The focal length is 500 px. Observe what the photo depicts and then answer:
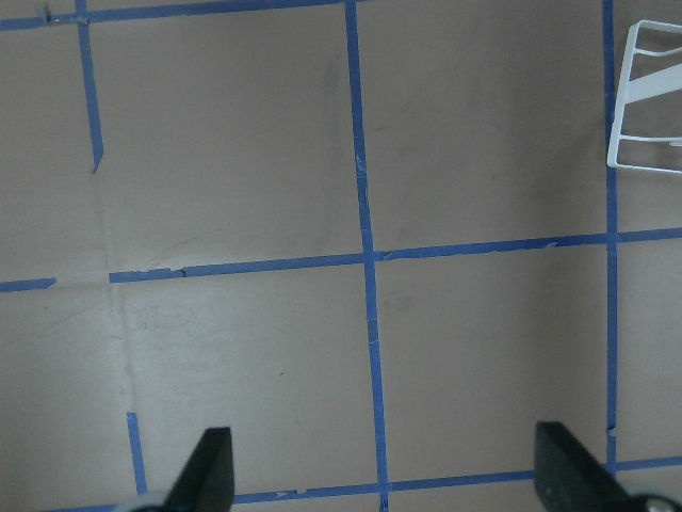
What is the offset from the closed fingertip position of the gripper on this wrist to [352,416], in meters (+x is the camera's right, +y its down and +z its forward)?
(-0.003, 0.104, 0.340)

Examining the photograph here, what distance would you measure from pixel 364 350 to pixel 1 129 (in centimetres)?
40.0

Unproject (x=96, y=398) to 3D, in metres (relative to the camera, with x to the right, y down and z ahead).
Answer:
(-0.245, 0.142, 0.492)

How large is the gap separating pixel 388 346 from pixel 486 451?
0.152 metres

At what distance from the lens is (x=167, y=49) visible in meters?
0.451

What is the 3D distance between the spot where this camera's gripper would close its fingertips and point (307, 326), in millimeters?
331

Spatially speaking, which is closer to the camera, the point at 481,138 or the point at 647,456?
the point at 481,138

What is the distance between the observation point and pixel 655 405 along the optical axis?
50.6 centimetres

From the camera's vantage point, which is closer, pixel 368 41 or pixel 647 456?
pixel 368 41

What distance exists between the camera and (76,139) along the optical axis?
459mm

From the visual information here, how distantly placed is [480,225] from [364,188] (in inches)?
4.60

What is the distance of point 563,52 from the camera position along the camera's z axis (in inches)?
18.06

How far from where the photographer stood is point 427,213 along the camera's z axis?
18.72 inches

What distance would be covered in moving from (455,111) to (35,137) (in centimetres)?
39.1

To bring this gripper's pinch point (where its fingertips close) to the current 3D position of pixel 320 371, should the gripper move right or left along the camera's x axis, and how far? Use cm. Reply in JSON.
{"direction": "left", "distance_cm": 3.5}

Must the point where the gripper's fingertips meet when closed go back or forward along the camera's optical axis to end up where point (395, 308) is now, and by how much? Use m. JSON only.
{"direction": "forward", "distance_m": 0.327}

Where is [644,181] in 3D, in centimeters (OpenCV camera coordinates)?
(29.0, -7.1, 47.6)

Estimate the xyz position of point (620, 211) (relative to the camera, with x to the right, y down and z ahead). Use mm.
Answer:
(269, -43, 479)

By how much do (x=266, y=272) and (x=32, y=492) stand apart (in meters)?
0.334

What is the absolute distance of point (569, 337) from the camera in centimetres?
49.5

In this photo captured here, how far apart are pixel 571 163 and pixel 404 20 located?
0.207m

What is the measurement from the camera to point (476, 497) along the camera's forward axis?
514 mm

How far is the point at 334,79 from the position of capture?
458mm

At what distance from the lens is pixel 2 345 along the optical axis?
1.585 ft
